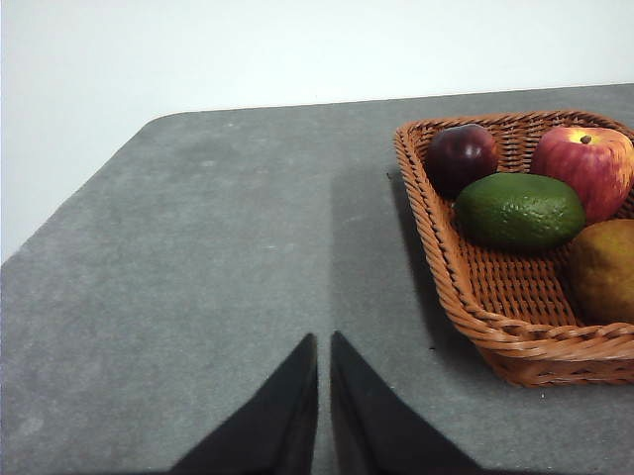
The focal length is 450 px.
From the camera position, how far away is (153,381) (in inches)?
10.36

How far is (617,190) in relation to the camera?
0.318 metres

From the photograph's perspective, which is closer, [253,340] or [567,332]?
[567,332]

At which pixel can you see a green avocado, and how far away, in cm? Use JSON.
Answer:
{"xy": [520, 208], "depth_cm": 29.4}

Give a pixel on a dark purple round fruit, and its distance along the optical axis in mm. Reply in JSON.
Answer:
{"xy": [461, 157], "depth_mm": 367}

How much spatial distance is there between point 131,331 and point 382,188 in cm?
26.6

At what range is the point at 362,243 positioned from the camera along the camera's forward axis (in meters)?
0.370

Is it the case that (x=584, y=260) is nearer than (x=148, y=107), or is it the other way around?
(x=584, y=260)

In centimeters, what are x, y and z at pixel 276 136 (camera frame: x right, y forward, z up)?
(-6.4, 60.7, 13.8)

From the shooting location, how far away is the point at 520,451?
8.44 inches

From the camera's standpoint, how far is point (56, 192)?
0.782 m

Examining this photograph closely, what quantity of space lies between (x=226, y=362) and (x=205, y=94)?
0.537 metres

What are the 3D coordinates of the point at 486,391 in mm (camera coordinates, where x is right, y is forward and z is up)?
(87, 243, -83)

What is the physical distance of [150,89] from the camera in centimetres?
69.5

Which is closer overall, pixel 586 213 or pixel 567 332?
pixel 567 332

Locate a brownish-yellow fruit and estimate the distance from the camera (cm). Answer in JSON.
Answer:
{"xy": [604, 270], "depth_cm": 24.3}

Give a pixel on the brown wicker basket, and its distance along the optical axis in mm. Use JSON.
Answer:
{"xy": [466, 287], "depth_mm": 223}

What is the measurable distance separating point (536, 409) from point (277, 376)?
190 millimetres

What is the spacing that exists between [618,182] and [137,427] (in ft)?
1.125

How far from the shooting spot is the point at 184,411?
245 mm

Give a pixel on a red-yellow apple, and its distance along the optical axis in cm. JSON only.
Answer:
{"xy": [584, 171], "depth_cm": 31.5}

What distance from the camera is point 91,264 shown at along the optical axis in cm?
36.9
